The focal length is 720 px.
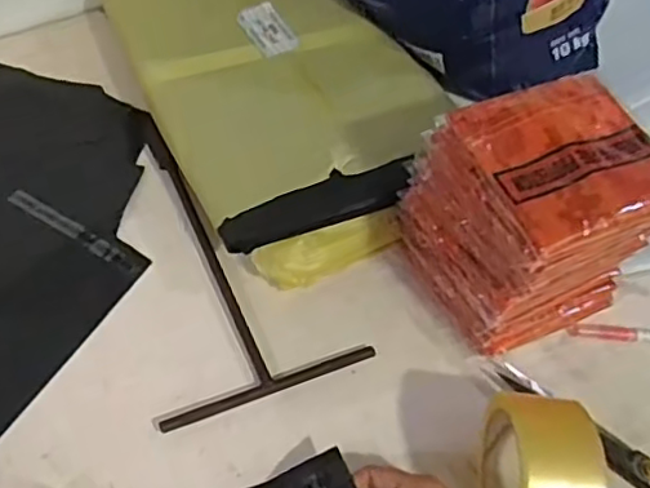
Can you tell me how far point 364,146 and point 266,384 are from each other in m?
0.222

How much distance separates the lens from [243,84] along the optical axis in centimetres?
68.9

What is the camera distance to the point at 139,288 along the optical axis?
2.031 ft

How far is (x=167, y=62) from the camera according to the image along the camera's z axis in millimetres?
697

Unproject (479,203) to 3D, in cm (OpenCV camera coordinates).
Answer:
(10.5, -2.9, 53.5)

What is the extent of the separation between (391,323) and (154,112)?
0.291 metres

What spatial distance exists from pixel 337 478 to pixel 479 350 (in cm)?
16.1

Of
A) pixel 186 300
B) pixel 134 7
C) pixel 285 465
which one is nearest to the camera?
pixel 285 465

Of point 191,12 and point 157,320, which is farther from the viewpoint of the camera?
point 191,12

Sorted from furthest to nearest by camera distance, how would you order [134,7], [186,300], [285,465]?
1. [134,7]
2. [186,300]
3. [285,465]

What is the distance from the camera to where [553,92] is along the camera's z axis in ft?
1.844

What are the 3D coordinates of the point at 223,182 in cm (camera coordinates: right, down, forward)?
(-9.0, -5.4, 62.8)

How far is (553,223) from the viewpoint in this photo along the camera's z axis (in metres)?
0.497

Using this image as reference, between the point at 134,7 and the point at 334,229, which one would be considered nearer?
the point at 334,229

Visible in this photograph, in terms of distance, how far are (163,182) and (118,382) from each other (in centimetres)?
20.4

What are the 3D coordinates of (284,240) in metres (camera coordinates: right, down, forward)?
(-0.037, -0.003, 0.632)

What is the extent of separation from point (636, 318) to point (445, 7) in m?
0.315

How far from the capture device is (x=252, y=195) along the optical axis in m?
0.621

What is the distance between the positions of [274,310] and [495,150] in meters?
0.222

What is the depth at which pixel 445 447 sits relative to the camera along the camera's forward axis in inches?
23.05

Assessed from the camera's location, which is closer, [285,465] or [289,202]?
[285,465]

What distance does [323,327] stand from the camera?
2.045ft

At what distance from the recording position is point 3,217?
65.9 cm
